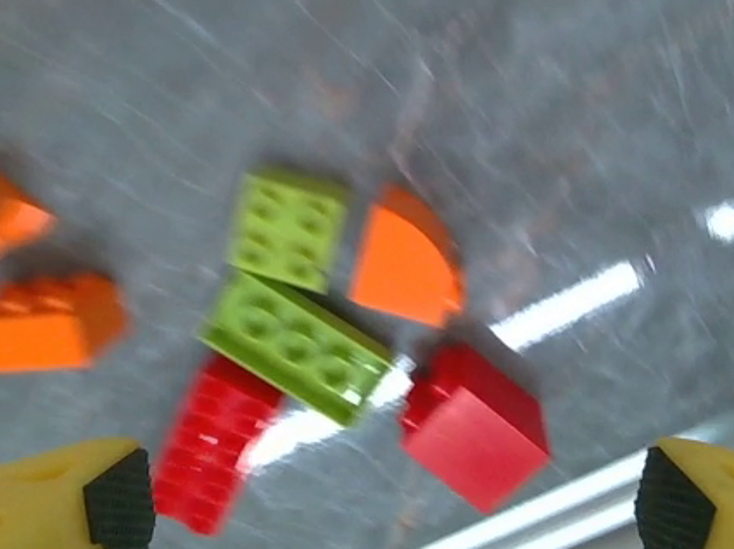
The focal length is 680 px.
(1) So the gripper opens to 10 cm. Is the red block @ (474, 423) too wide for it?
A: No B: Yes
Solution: A
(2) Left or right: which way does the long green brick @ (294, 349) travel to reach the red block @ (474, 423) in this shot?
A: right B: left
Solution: A
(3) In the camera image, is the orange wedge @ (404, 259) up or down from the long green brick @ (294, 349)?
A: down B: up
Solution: B
